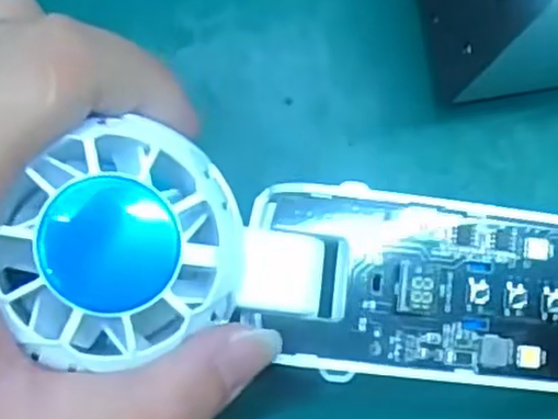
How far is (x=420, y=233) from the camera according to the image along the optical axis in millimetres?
188

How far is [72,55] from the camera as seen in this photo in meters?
0.155

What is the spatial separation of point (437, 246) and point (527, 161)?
0.173ft

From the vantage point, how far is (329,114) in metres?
0.222

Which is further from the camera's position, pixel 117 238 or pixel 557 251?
pixel 557 251

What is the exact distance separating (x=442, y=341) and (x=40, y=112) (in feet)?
0.349

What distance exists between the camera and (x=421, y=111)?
22.4 cm

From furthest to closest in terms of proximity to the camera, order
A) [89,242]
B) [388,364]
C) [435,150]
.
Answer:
[435,150] → [388,364] → [89,242]

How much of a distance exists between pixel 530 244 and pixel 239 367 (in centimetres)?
8.3

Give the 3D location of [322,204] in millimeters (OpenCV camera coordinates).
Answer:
(11, -1, 185)

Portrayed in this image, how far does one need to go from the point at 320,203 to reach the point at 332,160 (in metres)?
0.037

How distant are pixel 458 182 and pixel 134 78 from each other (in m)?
0.099

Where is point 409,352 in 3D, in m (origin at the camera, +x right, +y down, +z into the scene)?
(0.032, 0.035, 0.183)

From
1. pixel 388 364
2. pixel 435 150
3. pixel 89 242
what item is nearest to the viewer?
pixel 89 242

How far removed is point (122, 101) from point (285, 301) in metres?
0.060

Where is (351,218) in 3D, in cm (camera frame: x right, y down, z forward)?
(1.8, 0.3, 18.6)

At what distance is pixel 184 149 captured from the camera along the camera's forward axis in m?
0.167

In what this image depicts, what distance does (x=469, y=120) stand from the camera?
22.2 cm

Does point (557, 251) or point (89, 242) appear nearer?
point (89, 242)

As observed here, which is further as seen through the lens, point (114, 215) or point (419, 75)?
point (419, 75)

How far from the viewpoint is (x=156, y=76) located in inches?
6.99

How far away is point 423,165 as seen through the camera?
22.1cm

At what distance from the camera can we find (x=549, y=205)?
0.723ft
